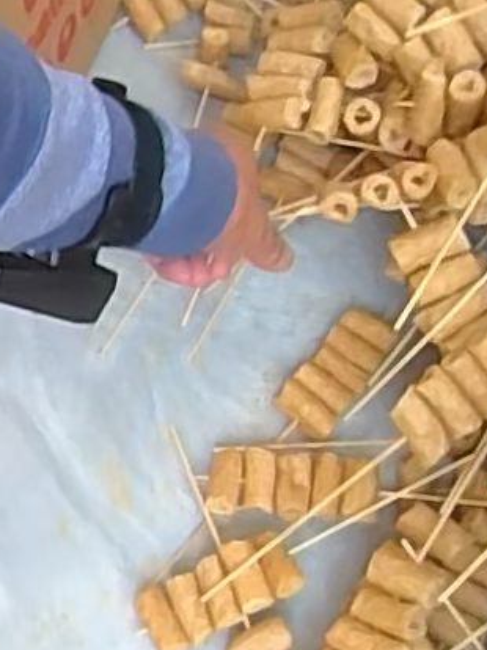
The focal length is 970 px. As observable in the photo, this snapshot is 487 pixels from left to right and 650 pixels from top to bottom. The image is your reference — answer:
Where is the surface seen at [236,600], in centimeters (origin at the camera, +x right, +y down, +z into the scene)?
(-0.4, 15.1, 52.0)

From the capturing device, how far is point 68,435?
0.58 m

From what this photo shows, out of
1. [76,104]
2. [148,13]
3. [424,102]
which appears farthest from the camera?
[148,13]

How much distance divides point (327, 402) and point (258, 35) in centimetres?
27.0

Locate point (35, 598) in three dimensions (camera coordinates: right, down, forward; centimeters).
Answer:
(-12.0, 15.8, 53.7)

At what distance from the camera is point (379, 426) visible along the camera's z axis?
23.68 inches

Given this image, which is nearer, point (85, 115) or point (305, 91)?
point (85, 115)

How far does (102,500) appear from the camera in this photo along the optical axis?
0.56 m

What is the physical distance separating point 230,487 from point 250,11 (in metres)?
0.34

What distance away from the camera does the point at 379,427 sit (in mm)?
601

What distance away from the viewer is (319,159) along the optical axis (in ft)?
2.13

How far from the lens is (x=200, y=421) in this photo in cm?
59.7

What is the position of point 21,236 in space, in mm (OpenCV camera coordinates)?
(-86, -34, 373)

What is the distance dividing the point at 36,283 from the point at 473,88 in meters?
0.27

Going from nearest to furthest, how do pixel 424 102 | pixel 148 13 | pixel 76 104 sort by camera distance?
1. pixel 76 104
2. pixel 424 102
3. pixel 148 13

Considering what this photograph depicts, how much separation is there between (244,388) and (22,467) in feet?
0.48

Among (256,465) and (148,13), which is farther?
(148,13)

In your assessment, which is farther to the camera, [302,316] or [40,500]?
[302,316]

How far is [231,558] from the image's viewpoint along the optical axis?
52.7 centimetres

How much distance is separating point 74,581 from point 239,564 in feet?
0.32

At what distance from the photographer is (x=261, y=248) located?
0.56 m

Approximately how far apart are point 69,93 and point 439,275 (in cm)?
25.4

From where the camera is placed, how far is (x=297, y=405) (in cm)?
58.5
